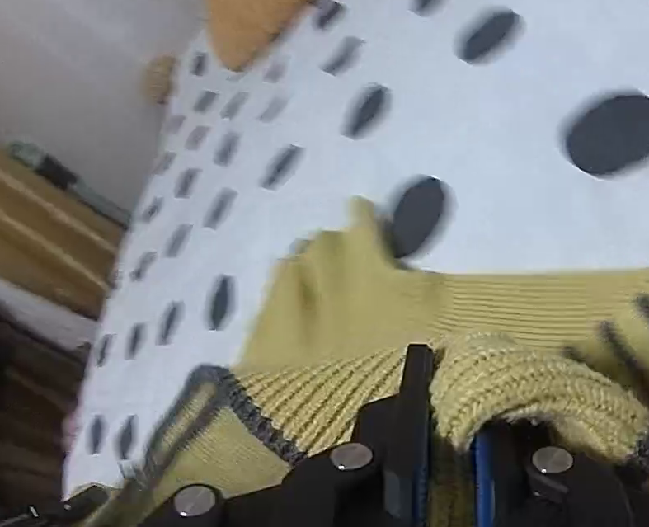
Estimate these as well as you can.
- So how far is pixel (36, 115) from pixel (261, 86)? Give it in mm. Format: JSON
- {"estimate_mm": 1611}
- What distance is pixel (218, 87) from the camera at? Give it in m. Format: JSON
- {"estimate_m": 1.128}
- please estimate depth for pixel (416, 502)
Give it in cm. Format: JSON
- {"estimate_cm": 6.9}
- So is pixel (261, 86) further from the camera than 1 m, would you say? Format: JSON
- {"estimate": false}
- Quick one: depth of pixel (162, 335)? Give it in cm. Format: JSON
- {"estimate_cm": 66.1}
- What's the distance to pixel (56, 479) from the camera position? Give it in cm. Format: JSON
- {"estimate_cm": 161.8}
